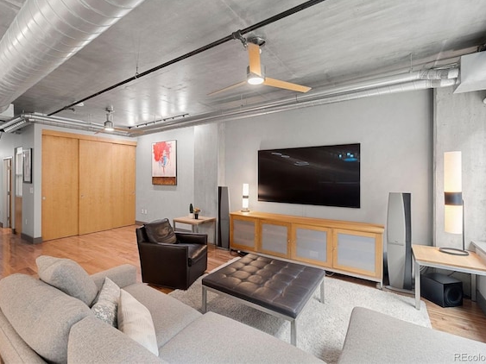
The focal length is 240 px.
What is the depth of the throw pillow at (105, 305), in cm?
143.9
